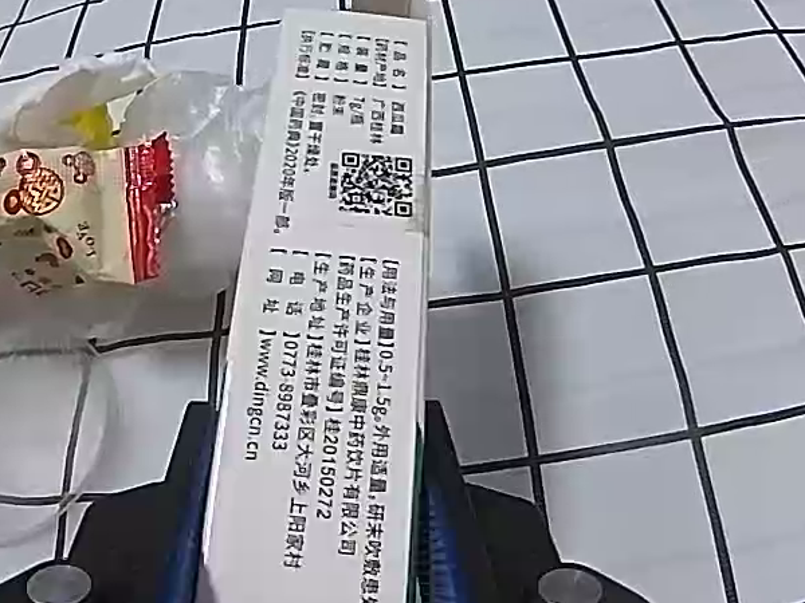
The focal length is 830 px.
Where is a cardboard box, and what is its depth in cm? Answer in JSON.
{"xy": [328, 320], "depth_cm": 10.7}
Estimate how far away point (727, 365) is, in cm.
18.2
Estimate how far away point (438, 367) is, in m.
0.20
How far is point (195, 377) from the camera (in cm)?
21.6
